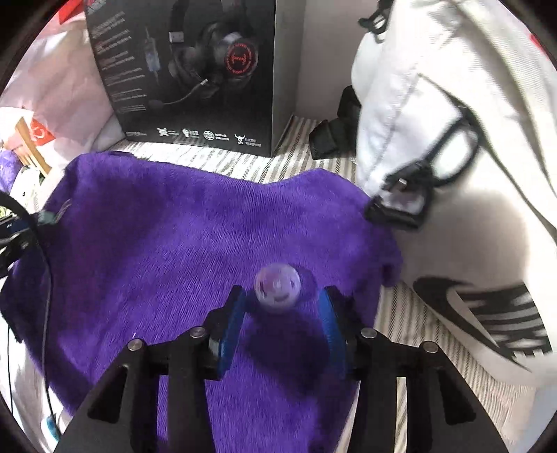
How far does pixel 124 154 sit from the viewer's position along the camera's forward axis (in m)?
0.169

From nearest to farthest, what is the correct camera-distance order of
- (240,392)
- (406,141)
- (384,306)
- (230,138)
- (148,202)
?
(406,141) < (240,392) < (384,306) < (148,202) < (230,138)

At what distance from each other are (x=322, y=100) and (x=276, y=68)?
11.4 centimetres

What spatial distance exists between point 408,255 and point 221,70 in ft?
0.611

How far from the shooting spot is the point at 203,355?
65 millimetres

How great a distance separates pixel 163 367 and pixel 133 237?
0.128 meters

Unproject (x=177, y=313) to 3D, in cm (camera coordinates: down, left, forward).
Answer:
(5.1, 7.0, 12.4)

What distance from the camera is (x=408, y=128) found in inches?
2.84

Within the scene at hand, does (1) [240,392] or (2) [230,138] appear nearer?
(1) [240,392]

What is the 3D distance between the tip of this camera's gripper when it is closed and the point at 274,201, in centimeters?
5.9

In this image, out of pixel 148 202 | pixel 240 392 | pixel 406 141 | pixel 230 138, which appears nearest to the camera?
pixel 406 141

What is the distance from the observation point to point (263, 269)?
0.126 m

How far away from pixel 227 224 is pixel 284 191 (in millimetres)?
48

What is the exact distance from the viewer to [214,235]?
149 millimetres

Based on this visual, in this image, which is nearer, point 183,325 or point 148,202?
point 183,325

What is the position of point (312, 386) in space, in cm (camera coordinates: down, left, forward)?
(9.1, -1.8, 10.6)

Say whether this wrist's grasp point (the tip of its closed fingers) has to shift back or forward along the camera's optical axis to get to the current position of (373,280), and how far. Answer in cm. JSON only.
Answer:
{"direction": "back", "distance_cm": 2.2}

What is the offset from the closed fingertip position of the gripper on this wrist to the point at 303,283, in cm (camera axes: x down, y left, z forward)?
(-0.8, -1.2, 0.2)

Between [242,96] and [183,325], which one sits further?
[242,96]

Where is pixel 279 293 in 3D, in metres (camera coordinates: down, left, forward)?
(0.033, 0.002, 0.120)

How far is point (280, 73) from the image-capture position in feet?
0.444

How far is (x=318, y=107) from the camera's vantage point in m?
0.225

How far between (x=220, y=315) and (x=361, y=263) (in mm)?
77

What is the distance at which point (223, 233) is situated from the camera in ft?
0.488

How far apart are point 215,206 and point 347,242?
0.302 feet

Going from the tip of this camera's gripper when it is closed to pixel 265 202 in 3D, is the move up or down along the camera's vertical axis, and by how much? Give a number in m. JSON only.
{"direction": "up", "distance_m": 0.058}

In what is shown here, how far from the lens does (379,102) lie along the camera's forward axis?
83mm
